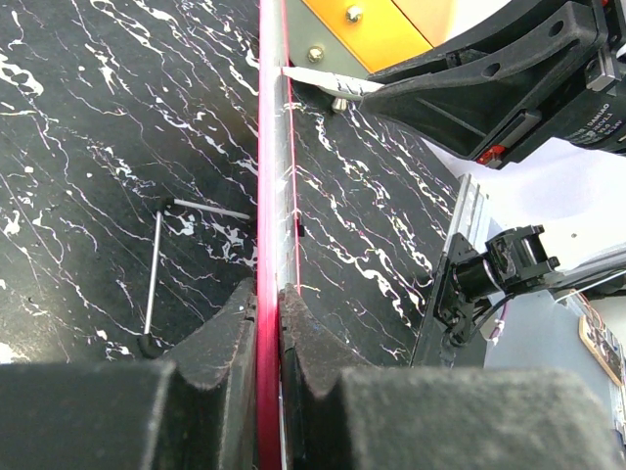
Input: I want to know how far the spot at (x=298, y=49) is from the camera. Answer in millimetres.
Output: Roughly 603 millimetres
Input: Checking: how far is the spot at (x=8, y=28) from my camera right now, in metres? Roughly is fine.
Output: Roughly 0.37 metres
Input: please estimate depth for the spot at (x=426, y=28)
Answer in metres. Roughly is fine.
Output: Roughly 0.54 metres
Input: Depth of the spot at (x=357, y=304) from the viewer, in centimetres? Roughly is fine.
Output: Roughly 52 centimetres
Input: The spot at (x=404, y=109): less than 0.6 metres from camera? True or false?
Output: True
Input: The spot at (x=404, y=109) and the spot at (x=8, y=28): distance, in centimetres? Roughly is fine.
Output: Roughly 38 centimetres
